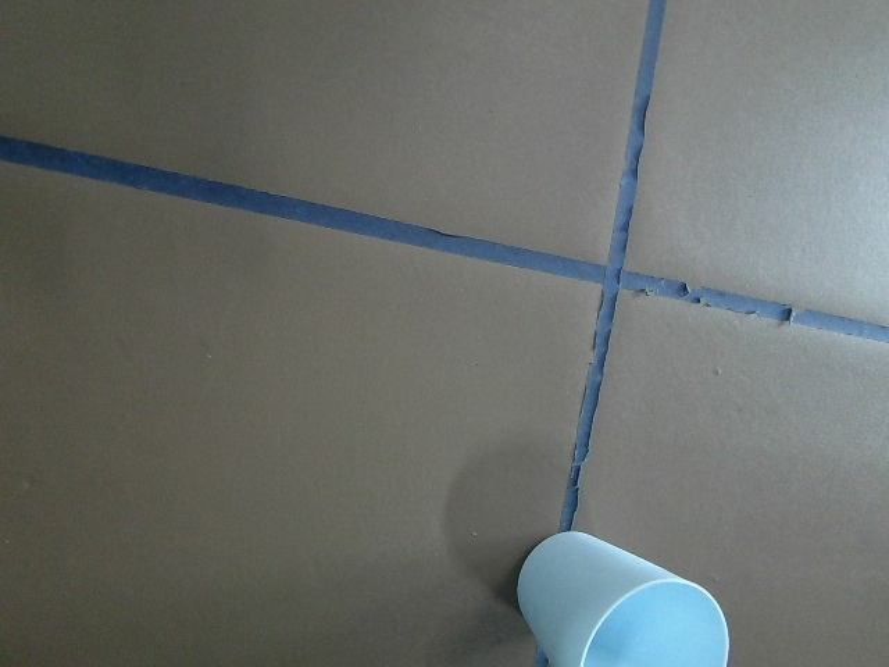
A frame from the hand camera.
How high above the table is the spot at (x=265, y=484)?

0.000 meters

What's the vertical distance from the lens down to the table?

0.301 meters

